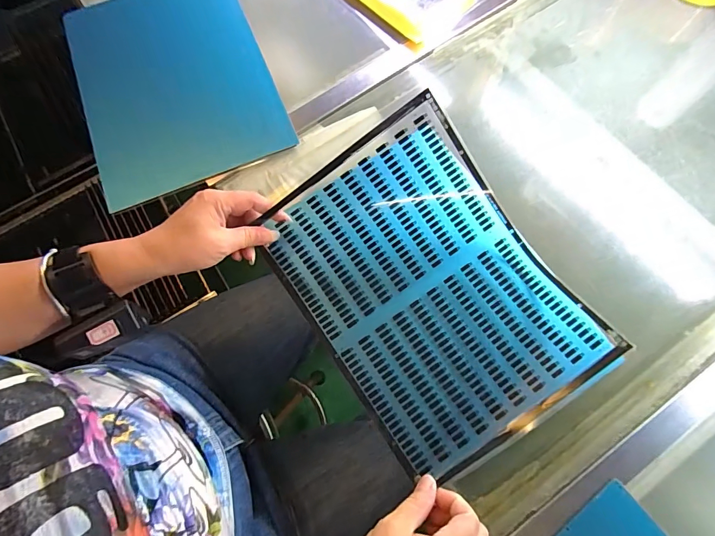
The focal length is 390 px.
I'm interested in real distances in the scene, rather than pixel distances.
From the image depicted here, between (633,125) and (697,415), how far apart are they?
325 millimetres

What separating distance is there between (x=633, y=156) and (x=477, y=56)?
233 millimetres

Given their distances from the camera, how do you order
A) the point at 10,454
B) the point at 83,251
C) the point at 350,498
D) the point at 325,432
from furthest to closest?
the point at 325,432 → the point at 350,498 → the point at 83,251 → the point at 10,454

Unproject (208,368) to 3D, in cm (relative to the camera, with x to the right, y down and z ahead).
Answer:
(-19.4, 13.0, 51.0)

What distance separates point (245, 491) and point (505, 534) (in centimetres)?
26.5

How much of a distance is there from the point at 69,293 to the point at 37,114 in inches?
48.74

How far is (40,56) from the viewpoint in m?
1.138

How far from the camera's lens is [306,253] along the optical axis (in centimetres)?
43.3

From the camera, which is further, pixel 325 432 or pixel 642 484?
pixel 325 432

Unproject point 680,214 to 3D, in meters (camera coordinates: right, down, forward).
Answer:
(0.361, -0.060, 0.440)

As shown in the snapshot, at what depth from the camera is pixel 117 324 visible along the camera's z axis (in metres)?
0.348

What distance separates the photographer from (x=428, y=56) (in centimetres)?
52.1

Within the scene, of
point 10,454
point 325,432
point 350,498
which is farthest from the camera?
point 325,432

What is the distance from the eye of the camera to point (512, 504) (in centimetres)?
36.6

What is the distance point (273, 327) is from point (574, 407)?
1.263ft

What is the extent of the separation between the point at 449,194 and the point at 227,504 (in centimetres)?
38.7

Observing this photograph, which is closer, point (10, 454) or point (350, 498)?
point (10, 454)

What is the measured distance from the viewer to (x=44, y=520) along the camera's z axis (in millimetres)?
176

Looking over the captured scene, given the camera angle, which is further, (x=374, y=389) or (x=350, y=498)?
(x=350, y=498)

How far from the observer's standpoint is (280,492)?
1.531 feet

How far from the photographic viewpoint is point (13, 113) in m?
1.184

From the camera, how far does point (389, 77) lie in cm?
51.2

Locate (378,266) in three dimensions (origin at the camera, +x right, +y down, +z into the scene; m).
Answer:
(0.023, -0.002, 0.430)
